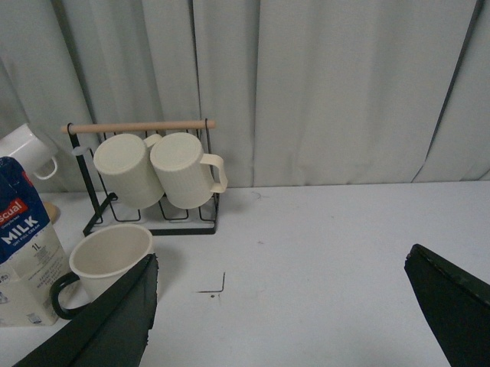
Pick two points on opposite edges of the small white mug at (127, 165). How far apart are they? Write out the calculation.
True size ~ 11.6 cm
Opposite edges: (126, 133), (130, 207)
Apparent size = sqrt((130 - 126)**2 + (207 - 133)**2) = 74 px
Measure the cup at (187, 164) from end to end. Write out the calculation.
True size ~ 11.8 cm
Opposite edges: (173, 133), (205, 201)
Apparent size = sqrt((205 - 173)**2 + (201 - 133)**2) = 75 px
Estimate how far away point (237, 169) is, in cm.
62.0
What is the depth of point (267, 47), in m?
0.477
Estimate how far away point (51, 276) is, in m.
0.374
